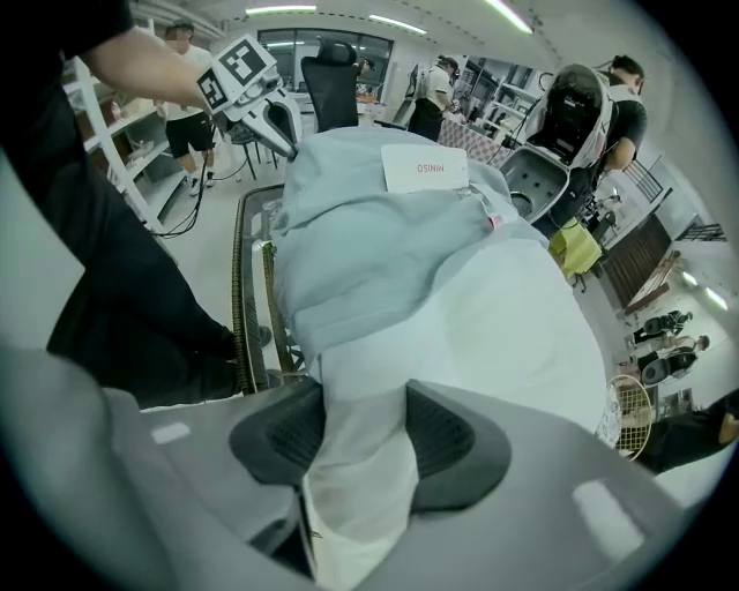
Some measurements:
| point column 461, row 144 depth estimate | 61.0 inches |
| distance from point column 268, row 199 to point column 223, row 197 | 66.9 inches |
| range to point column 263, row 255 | 10.9 inches |
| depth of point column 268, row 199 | 13.1 inches |
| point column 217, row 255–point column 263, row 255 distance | 46.9 inches |
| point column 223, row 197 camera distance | 50.1 inches |
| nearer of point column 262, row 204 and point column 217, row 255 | point column 262, row 204 |
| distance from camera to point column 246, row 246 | 10.6 inches |
